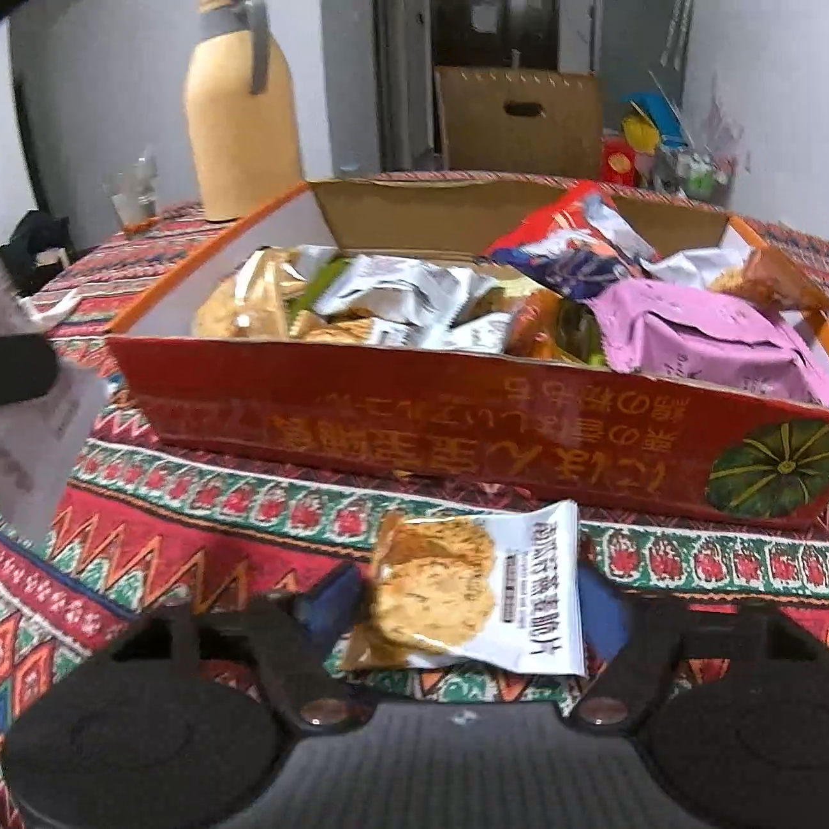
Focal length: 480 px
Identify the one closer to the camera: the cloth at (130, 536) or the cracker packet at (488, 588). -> The cracker packet.
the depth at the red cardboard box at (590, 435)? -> 6.1 inches.
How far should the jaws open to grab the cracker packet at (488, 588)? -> 2.3 inches.
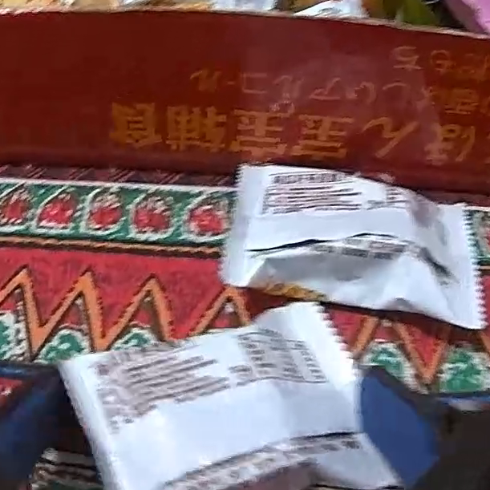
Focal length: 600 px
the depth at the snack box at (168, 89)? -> 7.6 inches.
